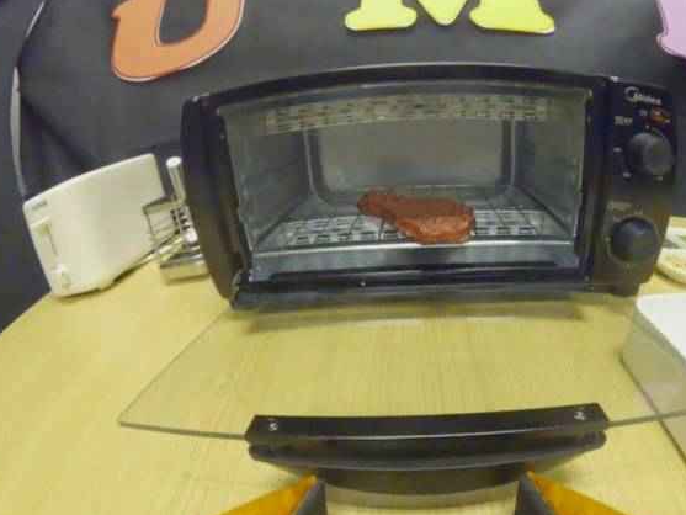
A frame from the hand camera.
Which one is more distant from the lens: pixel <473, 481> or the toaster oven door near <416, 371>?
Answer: the toaster oven door near <416, 371>
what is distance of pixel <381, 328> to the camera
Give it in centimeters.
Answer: 27.0cm
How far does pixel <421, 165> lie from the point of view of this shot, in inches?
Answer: 17.3in
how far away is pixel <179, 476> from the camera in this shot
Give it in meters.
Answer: 0.166m
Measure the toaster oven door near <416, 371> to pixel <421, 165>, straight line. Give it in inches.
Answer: 11.7in
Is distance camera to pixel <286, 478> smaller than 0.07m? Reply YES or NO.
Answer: NO
